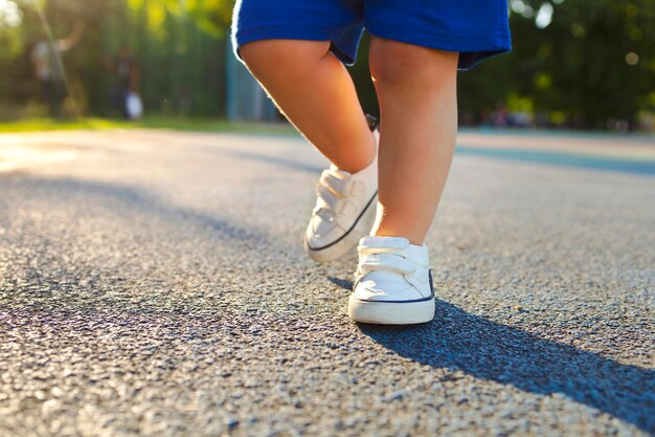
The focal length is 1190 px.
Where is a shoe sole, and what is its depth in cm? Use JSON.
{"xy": [391, 311], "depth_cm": 85.7}
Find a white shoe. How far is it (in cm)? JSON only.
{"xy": [342, 209], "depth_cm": 103.7}
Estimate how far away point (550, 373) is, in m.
0.776
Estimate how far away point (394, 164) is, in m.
0.914
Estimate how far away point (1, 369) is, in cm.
75.6
